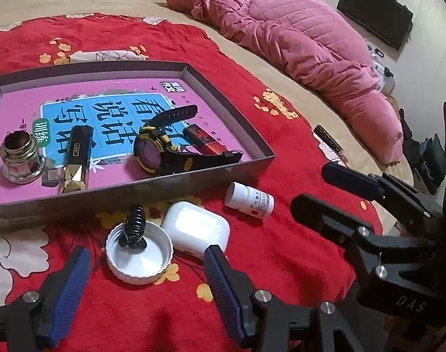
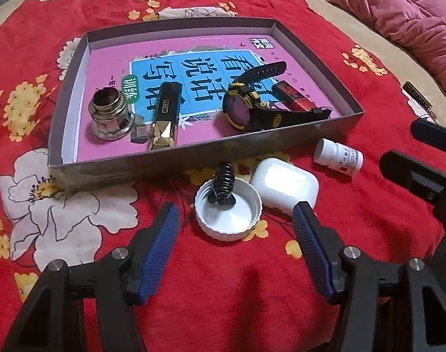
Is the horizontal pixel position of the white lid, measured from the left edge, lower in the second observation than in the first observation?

no

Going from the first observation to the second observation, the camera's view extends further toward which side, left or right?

left

